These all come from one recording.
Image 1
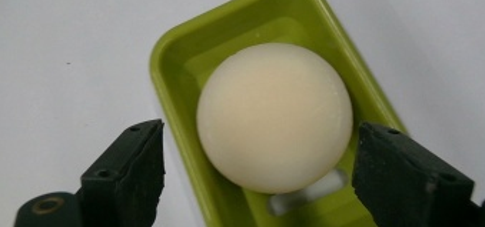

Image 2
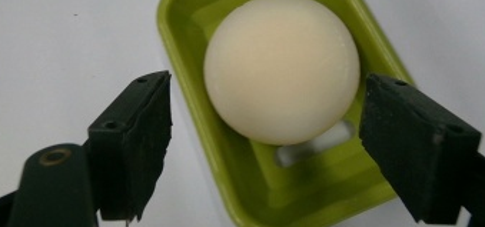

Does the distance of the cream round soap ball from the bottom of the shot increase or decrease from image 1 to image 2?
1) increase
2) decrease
1
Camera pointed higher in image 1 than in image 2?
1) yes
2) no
1
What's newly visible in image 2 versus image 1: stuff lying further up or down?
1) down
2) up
1
